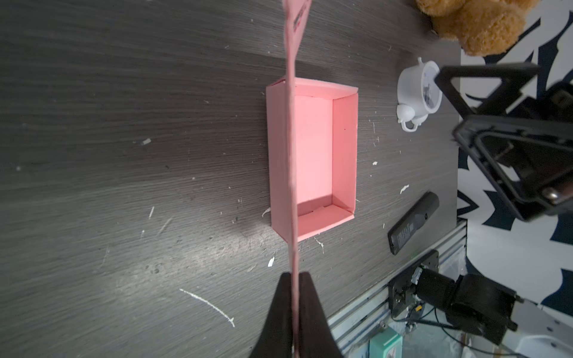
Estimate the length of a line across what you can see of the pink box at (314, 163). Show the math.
Actual size ≈ 15.5 cm
Endpoints: (311, 79), (317, 233)
Size in the image = √((317 − 311)² + (233 − 79)²) = 154 px
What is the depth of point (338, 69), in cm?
28.8
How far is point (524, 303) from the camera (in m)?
0.310
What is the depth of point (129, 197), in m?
0.167
